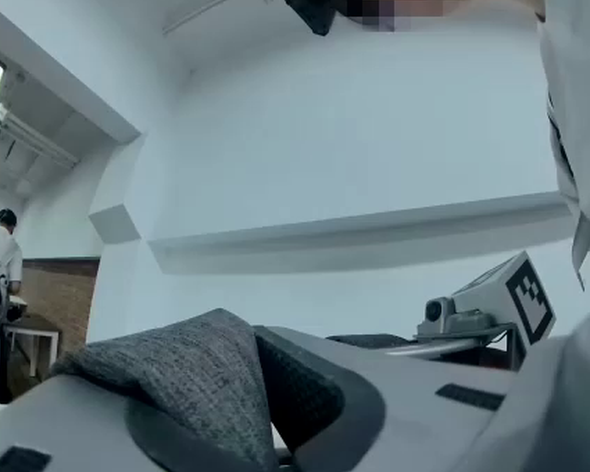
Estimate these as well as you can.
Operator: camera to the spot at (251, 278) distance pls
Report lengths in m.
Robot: 0.897 m.
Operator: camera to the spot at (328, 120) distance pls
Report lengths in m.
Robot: 0.920 m.
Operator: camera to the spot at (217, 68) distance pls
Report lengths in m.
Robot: 1.437 m.
